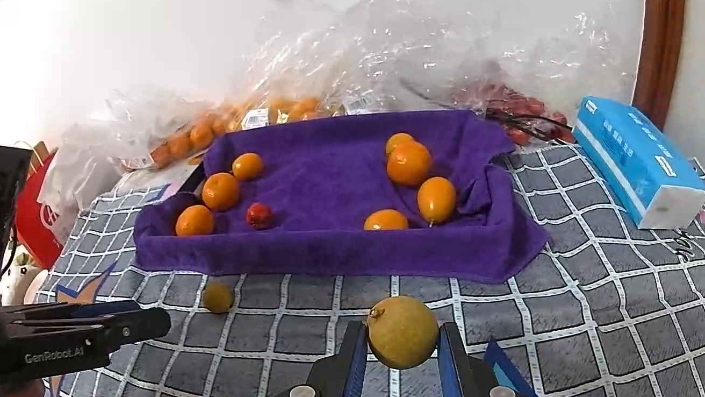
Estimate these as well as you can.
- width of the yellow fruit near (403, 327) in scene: 0.9 inches
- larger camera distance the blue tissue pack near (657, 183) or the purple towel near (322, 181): the purple towel
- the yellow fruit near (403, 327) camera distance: 4.1 inches
